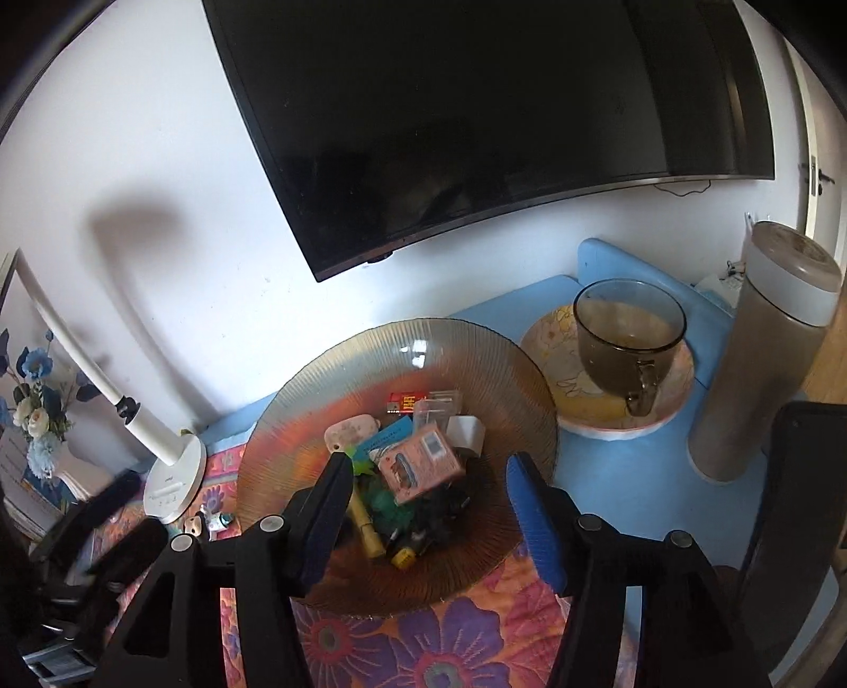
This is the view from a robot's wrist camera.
Please state how far the white desk lamp at (170, 477) has to travel left/right, up/down and forward/back, in directions relative to the camera, to get to the pink box at (421, 466).
1: left: 38.0 centimetres, up: 8.3 centimetres, back: 11.6 centimetres 2: left: 38.0 centimetres, down: 8.3 centimetres, back: 11.6 centimetres 3: right: 38.0 centimetres, down: 8.3 centimetres, back: 11.6 centimetres 4: right: 38.0 centimetres, up: 8.3 centimetres, back: 11.6 centimetres
Answer: 4: right: 38.0 centimetres, up: 8.3 centimetres, back: 11.6 centimetres
For the white desk lamp, the stationary target, which direction must the plate at (556, 360) be moved horizontally in the image?
1: left 2: right
Answer: 1: left
Taking the yellow tube as the reference, is the plate at (556, 360) farther or closer from the camera's point of view?
1: closer 2: farther
Answer: 2: farther
